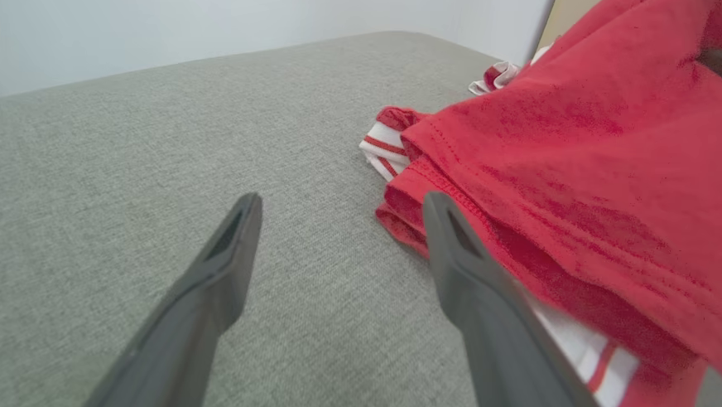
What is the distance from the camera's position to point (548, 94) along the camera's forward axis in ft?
0.626

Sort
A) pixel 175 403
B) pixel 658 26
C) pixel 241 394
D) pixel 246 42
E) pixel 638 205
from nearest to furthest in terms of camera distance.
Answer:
pixel 175 403
pixel 241 394
pixel 638 205
pixel 658 26
pixel 246 42

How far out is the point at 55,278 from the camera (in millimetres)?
136

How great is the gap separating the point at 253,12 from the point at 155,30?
0.479 ft

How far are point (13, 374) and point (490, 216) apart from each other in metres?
0.177

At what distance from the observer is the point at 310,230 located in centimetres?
18.3

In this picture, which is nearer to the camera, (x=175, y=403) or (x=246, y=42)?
(x=175, y=403)

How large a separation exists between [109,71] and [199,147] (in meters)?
0.347

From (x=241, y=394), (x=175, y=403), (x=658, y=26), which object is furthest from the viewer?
(x=658, y=26)

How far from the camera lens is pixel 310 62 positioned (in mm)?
360

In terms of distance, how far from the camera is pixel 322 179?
21.4cm

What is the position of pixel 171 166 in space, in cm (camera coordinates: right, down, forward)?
(-9.6, -1.9, 19.9)

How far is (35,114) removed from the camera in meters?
0.222

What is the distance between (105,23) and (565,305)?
0.523m

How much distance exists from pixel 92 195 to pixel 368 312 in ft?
0.435

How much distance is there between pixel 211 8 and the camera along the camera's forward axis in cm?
51.5

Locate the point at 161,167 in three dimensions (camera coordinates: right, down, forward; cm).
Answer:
(-10.0, -1.8, 19.6)

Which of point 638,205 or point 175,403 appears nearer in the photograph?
point 175,403

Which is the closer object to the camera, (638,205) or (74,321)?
(74,321)

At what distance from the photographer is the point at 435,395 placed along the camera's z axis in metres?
0.139

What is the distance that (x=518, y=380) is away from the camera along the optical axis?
65 millimetres

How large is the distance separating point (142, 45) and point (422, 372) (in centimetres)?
51.0

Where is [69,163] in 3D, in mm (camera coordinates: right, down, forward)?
(-144, -20, 187)
